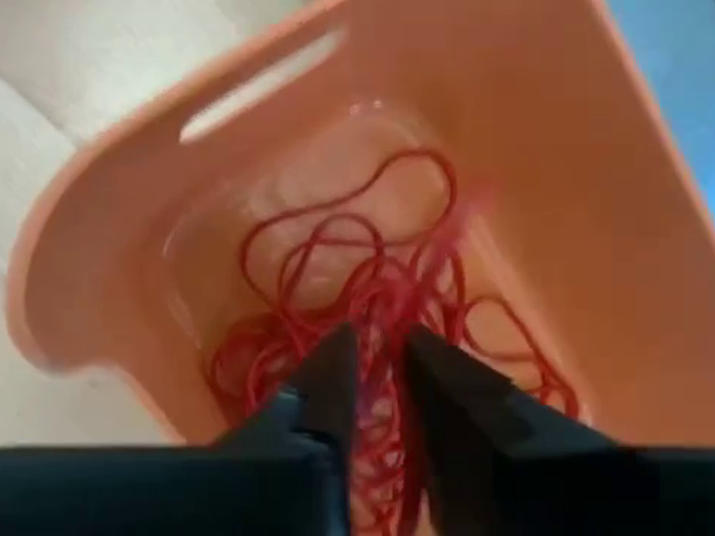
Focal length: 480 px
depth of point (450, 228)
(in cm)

19.3 cm.

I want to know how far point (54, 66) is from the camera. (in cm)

15.3 cm.

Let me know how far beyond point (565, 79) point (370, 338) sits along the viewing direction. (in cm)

5.4 cm.

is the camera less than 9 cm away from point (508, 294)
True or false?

False.

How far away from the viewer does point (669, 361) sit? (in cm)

16.0 cm.

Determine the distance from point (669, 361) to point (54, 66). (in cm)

22.1 cm.

